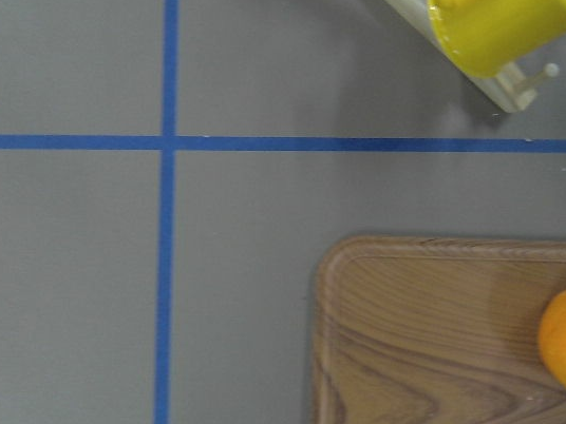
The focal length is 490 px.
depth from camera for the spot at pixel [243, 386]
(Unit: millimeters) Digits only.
340
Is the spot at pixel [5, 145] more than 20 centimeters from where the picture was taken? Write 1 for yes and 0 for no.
1
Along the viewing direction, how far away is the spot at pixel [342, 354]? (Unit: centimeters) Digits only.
33.3
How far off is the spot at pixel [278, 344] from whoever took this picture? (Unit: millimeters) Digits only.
343
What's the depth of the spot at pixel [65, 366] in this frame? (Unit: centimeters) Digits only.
33.2
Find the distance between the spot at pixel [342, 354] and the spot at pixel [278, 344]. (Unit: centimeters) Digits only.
4.5
